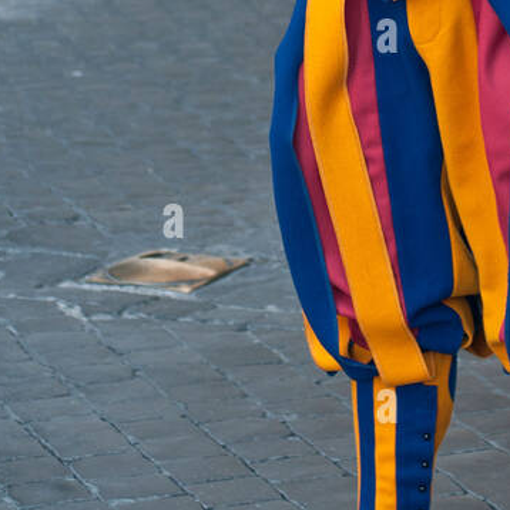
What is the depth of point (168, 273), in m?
5.504
